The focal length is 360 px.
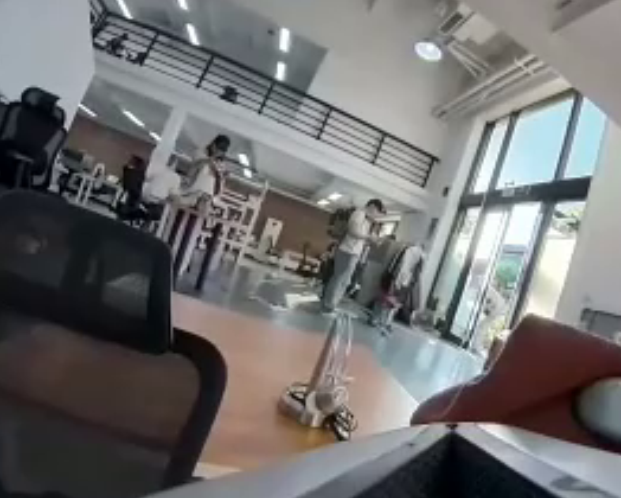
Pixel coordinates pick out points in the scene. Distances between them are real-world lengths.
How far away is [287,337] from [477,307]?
181.37 inches

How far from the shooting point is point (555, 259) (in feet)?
12.729

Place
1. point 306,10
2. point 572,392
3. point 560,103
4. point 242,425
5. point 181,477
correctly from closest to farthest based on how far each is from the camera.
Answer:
point 572,392, point 181,477, point 242,425, point 560,103, point 306,10

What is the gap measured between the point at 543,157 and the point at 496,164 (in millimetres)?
1199

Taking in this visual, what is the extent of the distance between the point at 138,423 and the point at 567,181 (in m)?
5.192

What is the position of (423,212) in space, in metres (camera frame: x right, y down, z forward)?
(2.191, -0.747, 6.878)

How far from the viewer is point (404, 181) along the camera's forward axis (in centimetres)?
716.9

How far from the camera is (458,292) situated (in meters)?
5.650

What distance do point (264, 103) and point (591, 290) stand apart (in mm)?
6367

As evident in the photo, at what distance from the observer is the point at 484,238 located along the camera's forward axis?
5458mm

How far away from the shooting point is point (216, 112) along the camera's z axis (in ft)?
22.332

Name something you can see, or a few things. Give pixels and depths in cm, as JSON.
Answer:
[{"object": "cloth", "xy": [525, 371], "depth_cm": 12.8}]

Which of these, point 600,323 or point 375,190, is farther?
point 375,190

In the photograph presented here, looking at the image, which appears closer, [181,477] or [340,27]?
[181,477]

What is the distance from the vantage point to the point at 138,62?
6654mm

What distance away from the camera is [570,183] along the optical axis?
3.896 metres

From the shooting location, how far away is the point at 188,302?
1.405m

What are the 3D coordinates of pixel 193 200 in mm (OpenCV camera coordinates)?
(-1220, -492, 3883)
